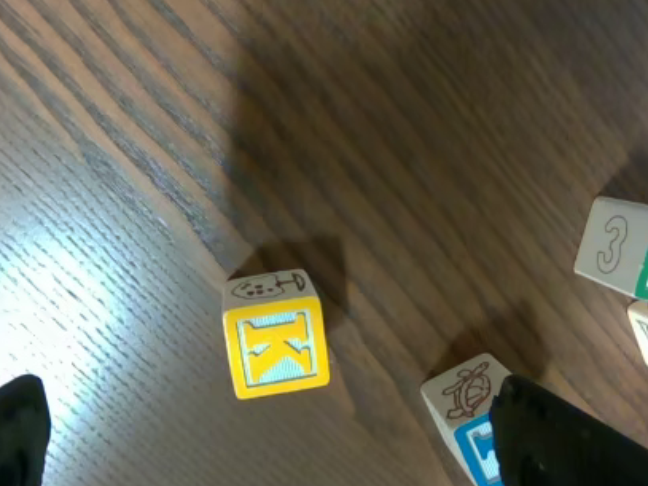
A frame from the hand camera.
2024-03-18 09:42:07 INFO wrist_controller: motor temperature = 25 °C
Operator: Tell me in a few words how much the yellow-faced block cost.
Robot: Can't tell from the photo.
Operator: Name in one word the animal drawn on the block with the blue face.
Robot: Turtle
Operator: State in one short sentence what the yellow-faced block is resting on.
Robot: The yellow-faced block is on a brown wooden surface.
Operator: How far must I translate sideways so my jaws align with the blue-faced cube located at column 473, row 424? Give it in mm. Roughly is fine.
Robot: right 69
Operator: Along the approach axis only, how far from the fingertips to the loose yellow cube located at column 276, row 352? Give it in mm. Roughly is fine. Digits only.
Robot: 53
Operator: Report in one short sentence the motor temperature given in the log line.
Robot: The logged motor temperature is 25 °C.
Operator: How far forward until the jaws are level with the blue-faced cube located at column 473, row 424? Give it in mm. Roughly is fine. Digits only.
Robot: 52
